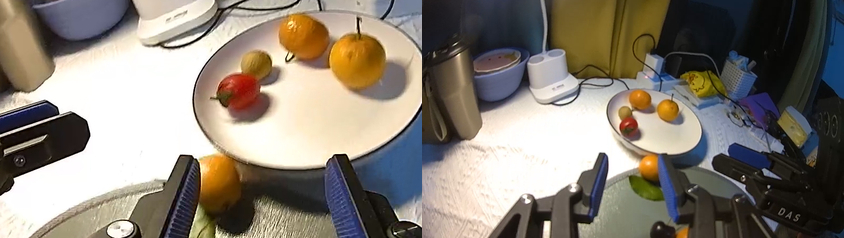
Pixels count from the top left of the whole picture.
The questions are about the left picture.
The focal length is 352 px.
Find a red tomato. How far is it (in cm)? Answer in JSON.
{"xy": [238, 90], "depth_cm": 25.9}
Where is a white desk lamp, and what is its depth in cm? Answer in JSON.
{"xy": [171, 12], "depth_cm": 42.1}
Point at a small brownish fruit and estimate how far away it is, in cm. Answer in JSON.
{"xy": [256, 63], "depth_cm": 28.9}
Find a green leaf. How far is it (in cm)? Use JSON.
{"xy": [204, 237], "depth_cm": 19.4}
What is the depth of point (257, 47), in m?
0.32
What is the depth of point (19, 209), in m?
0.23
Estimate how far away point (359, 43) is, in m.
0.25
